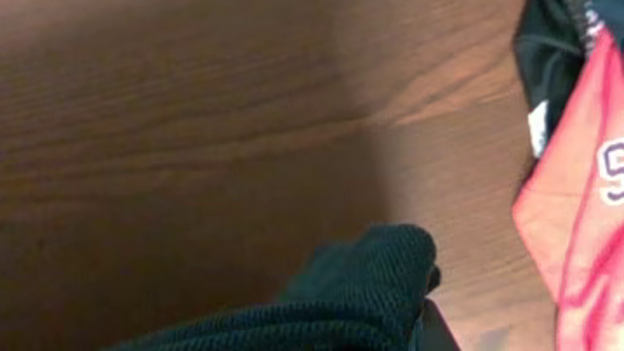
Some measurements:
Question: How far is point (176, 249) from where the picture was taken, in cm? Roughly is fine.
Answer: That's 48 cm.

Question: Give me the range from the camera to point (588, 167). In cm, please. Roughly is fine.
Answer: 42 cm from the camera.

Question: does point (223, 153) sit further than 99 cm away from the lens
Answer: No

Question: Point (619, 294) is how far from point (588, 167), in cm? Roughly is fine.
Answer: I get 10 cm.

Question: Give me the direct distance from point (223, 153) to point (115, 51). In cm, please. Roughly is fine.
Answer: Around 13 cm, point to point.

Question: How much distance separates the camera from point (524, 237), in cm? Roughly is fine.
Answer: Roughly 44 cm from the viewpoint.

Question: please estimate depth for point (619, 294)
In cm, please. Roughly is fine.
Answer: Roughly 40 cm.

